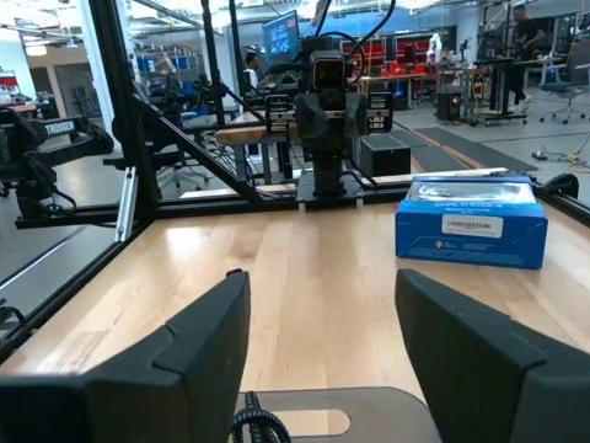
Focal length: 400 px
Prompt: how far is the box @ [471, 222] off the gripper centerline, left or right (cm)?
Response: 20.3 right

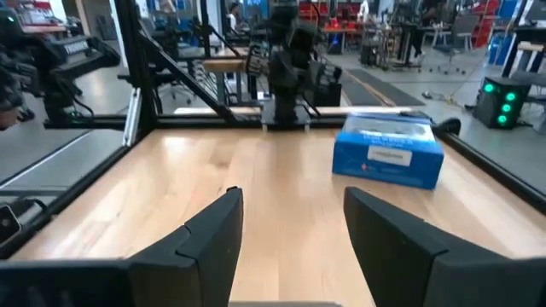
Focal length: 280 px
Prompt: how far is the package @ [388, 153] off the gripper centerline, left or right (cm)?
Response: 17.9 right

